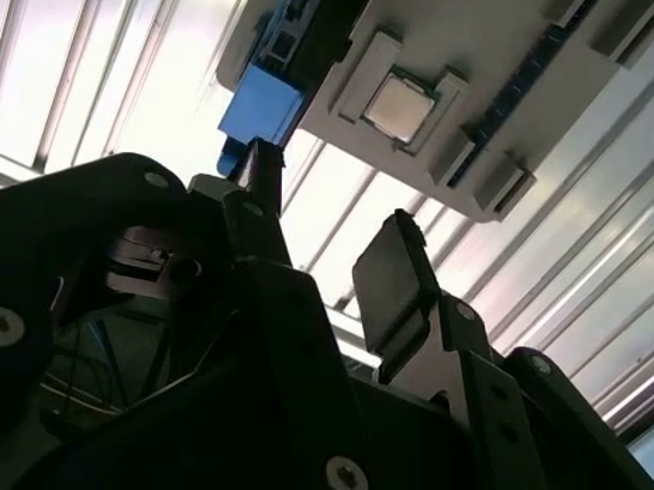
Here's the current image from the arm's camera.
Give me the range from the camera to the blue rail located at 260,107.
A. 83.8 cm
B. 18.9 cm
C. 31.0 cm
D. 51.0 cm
B. 18.9 cm
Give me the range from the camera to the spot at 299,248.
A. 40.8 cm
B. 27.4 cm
A. 40.8 cm
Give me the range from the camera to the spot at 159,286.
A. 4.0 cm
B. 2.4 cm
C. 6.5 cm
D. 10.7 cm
D. 10.7 cm
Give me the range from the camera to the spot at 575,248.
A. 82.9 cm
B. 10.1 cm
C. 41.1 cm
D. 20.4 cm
C. 41.1 cm
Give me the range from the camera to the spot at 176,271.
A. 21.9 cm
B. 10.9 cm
B. 10.9 cm
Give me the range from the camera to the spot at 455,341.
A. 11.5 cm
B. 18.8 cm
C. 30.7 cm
A. 11.5 cm
